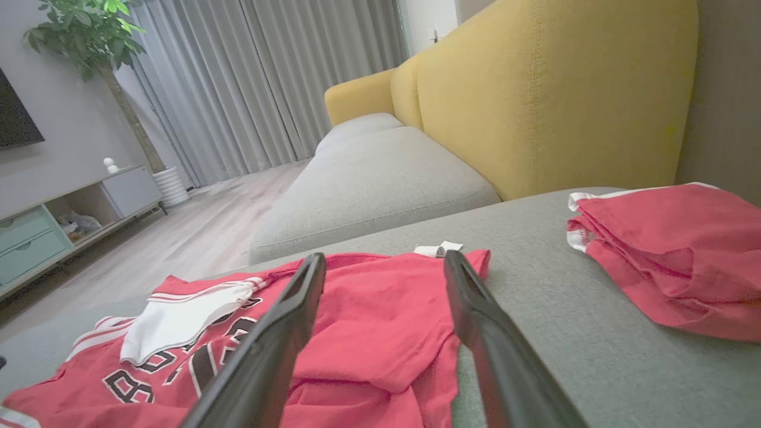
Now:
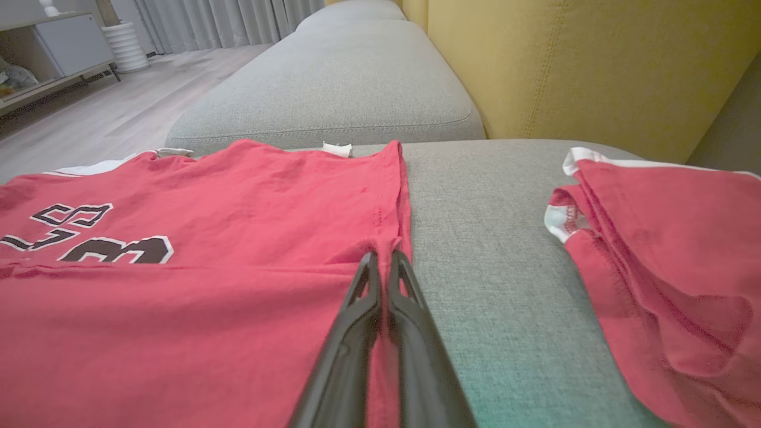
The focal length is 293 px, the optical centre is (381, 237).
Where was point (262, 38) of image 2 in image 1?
[282, 160]
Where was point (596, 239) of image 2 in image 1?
[603, 243]
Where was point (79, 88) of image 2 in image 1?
[132, 226]
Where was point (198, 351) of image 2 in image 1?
[383, 348]
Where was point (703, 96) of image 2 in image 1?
[663, 134]
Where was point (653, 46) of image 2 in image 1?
[608, 112]
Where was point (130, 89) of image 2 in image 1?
[177, 219]
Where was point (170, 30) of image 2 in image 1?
[206, 167]
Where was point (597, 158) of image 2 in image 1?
[588, 196]
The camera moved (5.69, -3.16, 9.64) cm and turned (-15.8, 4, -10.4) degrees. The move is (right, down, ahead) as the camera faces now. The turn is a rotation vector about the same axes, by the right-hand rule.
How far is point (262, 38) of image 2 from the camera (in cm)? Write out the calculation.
Same point in image 1: (282, 160)
Lens distortion: small
Without the rotation = (282, 160) rotated by (15.8, -4, 10.4) degrees = (270, 38)
Disparity in x = 270 - 262 = 8 px, too small to triangulate
Depth by eye: about 297.9 cm
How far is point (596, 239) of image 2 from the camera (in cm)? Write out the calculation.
Same point in image 1: (603, 243)
Lens distortion: small
Without the rotation = (603, 243) rotated by (15.8, -4, 10.4) degrees = (578, 200)
Disparity in y = 200 - 239 = -39 px
Pixels from centre = 200 - 237 = -37 px
Depth = (focal length * move down - pixels from centre * move ahead) / disparity = (293 * (-3.16) - (-37) * 9.64) / (-39) = (-925.88 - (-356.68)) / (-39) = -569.2 / (-39) = 14.6 cm
